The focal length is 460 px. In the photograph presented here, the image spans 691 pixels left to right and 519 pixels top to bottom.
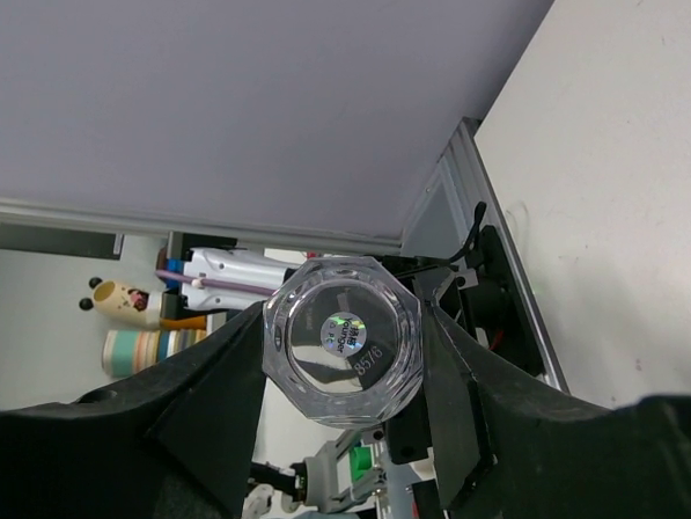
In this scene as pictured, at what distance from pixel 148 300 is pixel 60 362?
521mm

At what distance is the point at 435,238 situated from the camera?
2.460ft

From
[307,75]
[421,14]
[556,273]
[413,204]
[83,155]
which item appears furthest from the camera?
[413,204]

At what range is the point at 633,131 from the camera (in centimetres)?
38.7

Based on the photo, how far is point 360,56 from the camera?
593 millimetres

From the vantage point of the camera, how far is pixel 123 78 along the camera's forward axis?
0.595m

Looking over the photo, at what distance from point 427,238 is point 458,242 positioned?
0.383ft

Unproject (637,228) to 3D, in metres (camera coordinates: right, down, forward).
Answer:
(0.248, -0.026, 0.374)

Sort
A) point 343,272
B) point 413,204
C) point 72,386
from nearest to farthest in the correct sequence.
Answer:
point 343,272
point 413,204
point 72,386

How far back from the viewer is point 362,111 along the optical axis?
26.11 inches

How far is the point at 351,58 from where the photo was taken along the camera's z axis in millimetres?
595

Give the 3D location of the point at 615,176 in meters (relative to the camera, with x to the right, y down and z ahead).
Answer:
(0.246, -0.076, 0.403)

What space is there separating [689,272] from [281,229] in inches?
25.34

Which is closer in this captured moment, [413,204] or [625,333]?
[625,333]

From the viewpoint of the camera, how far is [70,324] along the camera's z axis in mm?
2516

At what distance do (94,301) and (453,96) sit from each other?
2.400 meters

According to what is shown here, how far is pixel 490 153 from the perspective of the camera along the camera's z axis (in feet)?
2.012

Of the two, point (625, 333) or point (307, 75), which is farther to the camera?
point (307, 75)

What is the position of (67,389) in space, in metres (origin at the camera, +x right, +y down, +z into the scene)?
(-1.415, 0.664, 2.364)

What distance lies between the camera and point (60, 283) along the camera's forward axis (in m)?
2.620

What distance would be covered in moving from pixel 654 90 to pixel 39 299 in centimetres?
294.9

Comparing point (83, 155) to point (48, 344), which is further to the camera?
point (48, 344)

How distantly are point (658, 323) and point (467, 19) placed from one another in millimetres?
424
